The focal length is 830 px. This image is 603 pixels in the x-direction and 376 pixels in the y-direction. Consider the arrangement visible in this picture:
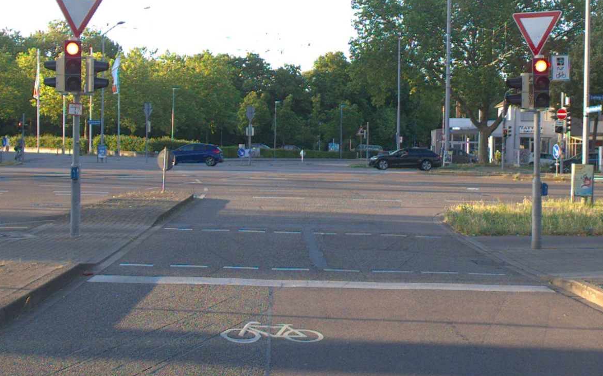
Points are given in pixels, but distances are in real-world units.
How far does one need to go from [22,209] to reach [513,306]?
1420cm

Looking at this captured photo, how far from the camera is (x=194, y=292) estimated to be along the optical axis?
926 cm

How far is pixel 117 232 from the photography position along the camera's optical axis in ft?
48.4

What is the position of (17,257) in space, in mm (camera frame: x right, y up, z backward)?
(-3889, -909, -11515)

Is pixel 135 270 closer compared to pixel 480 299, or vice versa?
pixel 480 299

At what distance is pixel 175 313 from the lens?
8.03 meters

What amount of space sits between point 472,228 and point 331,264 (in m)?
5.83

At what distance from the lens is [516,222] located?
58.2ft

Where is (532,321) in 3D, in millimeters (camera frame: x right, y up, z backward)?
(2221, -1221, -7993)

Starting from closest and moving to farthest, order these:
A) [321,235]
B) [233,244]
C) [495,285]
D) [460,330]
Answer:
[460,330] → [495,285] → [233,244] → [321,235]

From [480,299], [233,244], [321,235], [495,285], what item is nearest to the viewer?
[480,299]

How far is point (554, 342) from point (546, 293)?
2.71 metres

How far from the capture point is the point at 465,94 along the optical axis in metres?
62.7

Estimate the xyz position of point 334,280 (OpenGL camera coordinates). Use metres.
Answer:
(0.42, -1.09, -10.34)

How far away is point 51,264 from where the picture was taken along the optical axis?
10.1 metres

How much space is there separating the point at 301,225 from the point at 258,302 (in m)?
8.14

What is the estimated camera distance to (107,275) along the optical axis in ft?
34.3

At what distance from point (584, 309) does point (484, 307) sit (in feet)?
3.46

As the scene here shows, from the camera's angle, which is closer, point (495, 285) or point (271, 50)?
point (495, 285)

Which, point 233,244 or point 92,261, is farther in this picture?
point 233,244

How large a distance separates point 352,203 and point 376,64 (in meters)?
45.7

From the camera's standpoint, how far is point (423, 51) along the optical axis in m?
63.3

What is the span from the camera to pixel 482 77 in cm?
6310
